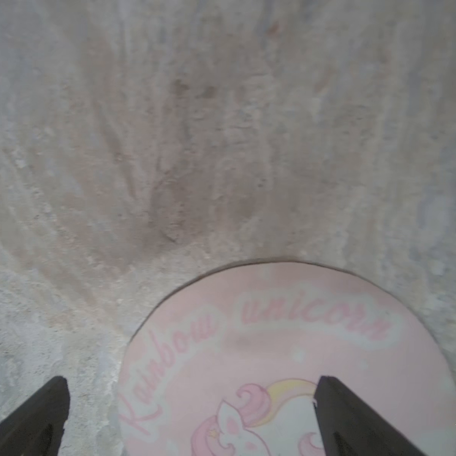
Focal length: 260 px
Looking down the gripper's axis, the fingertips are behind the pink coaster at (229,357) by 3.6 cm.
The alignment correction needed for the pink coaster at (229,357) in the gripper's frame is 1.9 cm right and 2.8 cm down.
